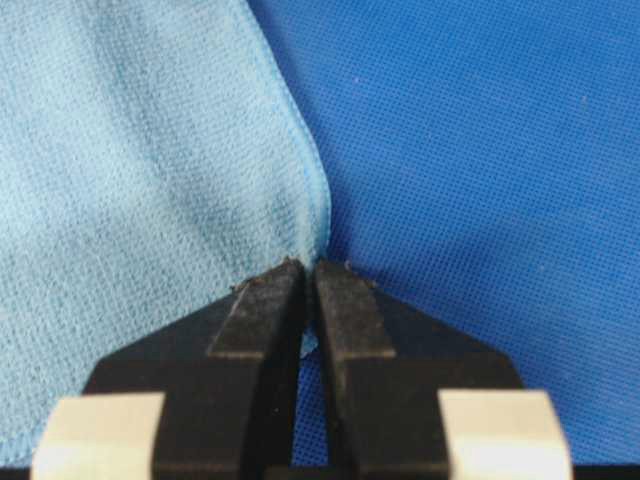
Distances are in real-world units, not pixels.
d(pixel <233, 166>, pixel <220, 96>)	2 centimetres.
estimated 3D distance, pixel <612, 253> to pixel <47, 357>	15 centimetres.
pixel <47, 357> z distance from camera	17 centimetres.
